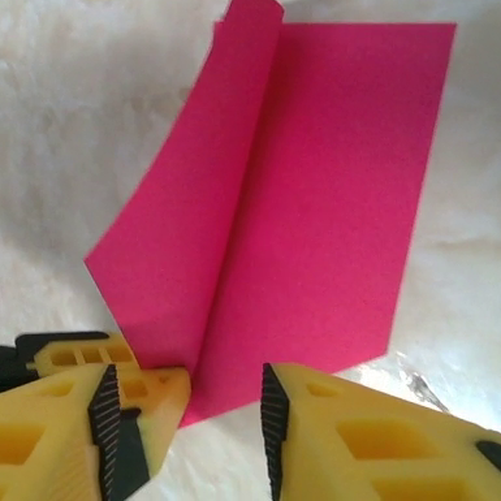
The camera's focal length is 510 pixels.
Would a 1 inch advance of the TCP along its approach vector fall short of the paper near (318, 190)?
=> Yep.
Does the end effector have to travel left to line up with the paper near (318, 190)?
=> Nope.
